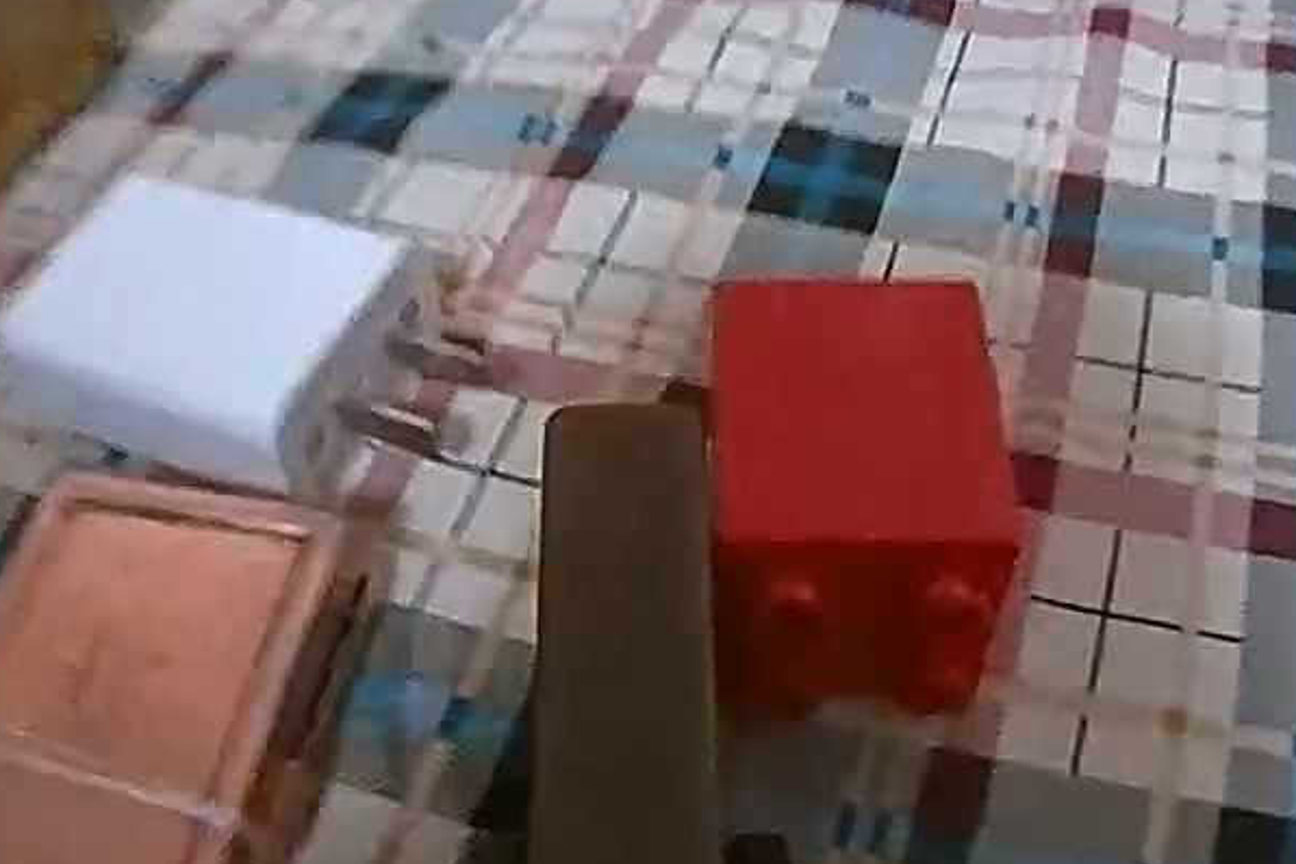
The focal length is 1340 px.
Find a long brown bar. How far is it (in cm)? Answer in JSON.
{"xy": [626, 776], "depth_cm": 11.0}
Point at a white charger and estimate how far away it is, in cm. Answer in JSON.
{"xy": [220, 331], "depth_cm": 16.8}
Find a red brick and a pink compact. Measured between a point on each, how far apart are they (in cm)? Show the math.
Red brick: at (860, 515), depth ≈ 13.2 cm
Pink compact: at (100, 776), depth ≈ 13.6 cm
Offset in the image plane ≈ 8.5 cm
Depth offset = 13.6 − 13.2 = 0.4 cm
Total distance = √(offset in the image plane² + depth offset²) = √(8.5² + 0.4²) = 8.5 cm
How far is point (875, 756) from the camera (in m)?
0.148
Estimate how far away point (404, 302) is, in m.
0.178
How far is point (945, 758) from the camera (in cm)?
14.7
